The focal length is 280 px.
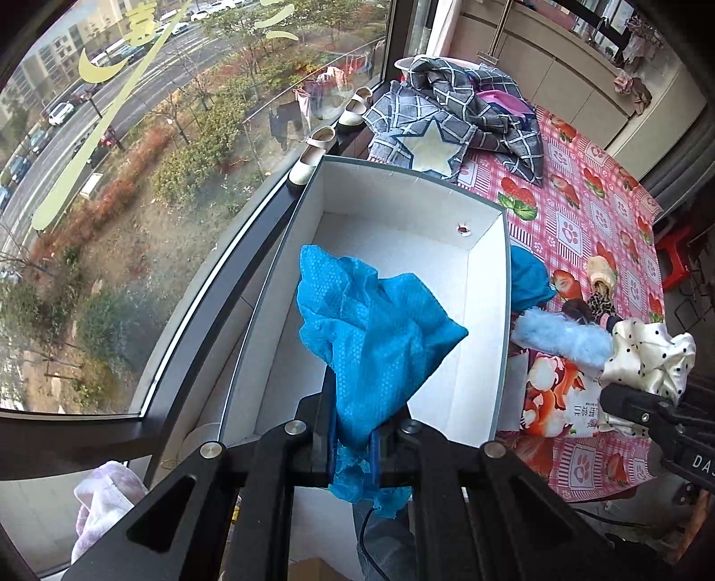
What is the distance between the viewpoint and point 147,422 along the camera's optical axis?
0.55 metres

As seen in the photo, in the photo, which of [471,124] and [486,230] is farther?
[471,124]

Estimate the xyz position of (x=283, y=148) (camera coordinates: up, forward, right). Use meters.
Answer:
(0.548, 0.831, -0.235)

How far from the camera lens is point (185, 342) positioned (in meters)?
0.63

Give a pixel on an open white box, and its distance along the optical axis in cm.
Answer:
(402, 206), 29.9 cm

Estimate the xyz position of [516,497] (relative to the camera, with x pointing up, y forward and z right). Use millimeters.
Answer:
(-48, 46, 41)

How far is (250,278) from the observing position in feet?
2.41

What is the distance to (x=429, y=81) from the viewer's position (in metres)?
0.37

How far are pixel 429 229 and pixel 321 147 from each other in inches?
23.10

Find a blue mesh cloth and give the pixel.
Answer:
(370, 335)

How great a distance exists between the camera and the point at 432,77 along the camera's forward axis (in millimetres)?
358

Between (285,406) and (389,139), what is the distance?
15.23 inches

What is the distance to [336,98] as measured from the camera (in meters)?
0.90

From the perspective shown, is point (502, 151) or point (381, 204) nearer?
point (381, 204)

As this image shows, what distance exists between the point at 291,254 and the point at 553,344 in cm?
29.9

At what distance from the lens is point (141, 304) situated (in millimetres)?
691

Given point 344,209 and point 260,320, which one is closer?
point 260,320

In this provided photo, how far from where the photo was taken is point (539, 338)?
25.7 centimetres
